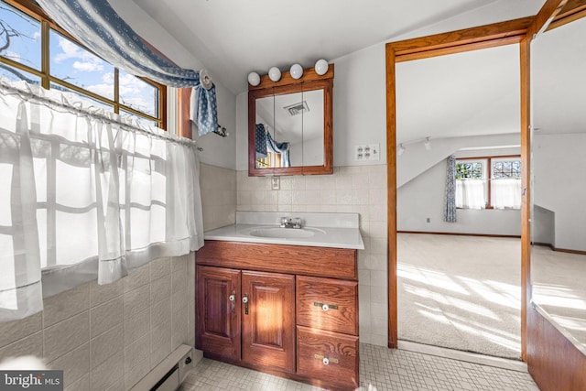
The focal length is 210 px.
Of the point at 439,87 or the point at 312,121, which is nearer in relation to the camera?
the point at 312,121

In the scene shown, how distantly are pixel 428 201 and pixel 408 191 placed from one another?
0.49 meters

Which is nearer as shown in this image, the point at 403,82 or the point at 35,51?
the point at 35,51

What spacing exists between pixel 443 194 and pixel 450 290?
11.2 ft

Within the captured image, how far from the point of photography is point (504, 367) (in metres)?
1.37

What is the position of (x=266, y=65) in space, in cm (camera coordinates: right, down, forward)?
(-21, -104, 169)

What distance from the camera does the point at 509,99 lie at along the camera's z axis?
2617 mm

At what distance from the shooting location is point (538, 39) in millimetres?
1249

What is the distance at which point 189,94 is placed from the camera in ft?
4.51

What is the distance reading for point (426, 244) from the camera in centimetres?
433

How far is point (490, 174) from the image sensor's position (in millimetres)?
4523

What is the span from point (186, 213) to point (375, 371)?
1.55 m

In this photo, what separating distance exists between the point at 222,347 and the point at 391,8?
7.83ft

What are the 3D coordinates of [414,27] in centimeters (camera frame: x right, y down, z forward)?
(86, -119, 151)

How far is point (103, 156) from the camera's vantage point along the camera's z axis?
0.87 metres

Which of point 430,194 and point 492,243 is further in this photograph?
point 430,194

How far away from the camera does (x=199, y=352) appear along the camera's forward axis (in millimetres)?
1445

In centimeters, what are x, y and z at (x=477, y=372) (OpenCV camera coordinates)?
(117, 112, 134)

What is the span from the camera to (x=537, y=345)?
1233 mm

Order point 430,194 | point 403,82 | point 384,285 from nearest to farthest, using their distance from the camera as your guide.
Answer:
point 384,285 < point 403,82 < point 430,194

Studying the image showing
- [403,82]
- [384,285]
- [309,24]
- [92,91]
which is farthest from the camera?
[403,82]

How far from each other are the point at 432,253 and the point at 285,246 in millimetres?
3642

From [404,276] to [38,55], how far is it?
3519 mm
